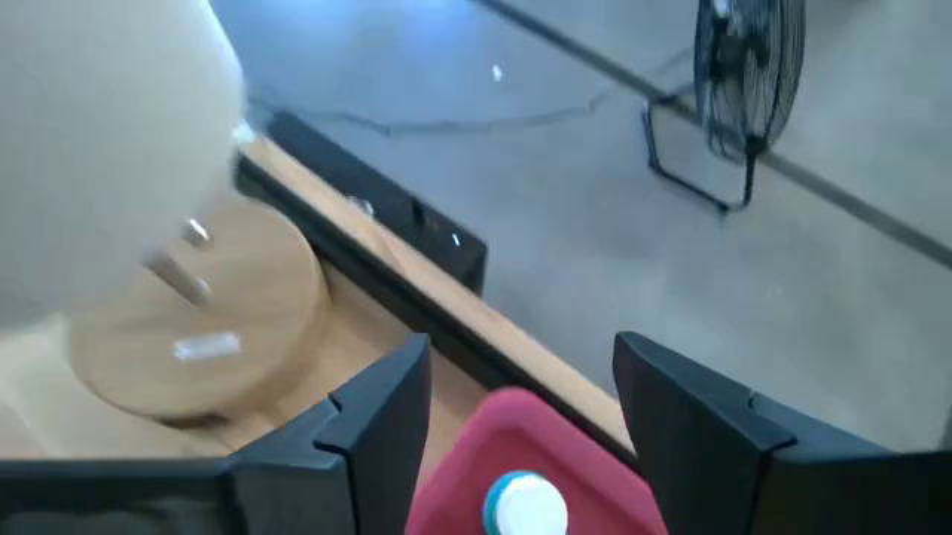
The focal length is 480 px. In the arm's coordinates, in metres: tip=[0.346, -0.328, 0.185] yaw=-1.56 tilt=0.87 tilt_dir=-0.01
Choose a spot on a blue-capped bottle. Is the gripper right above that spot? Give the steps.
Blue-capped bottle: pixel (524, 504)
Going straight down, the gripper lands at: (497, 461)
Error right in the picture ≈ 0.007 m
Error up in the picture ≈ -0.027 m
Picture right, in the arm's axes = (cos(yaw), sin(yaw)) = (cos(-1.56), sin(-1.56)) = (0.011, -1.000)
Picture up, in the arm's axes = (-sin(yaw), cos(yaw)) = (1.000, 0.011)
Move = error right × picture right + error up × picture up = 0.007 × (0.011, -1.000) + (-0.027) × (1.000, 0.011) = (-0.027, -0.007) m
Goal = tip + move = (0.346, -0.328) + (-0.027, -0.007) = (0.319, -0.335) m
Distance to move = √((-0.027)² + (-0.007)²) = 0.028 m
Lined up (within 0.02 m)? 0.028 ≥ 0.02, so no
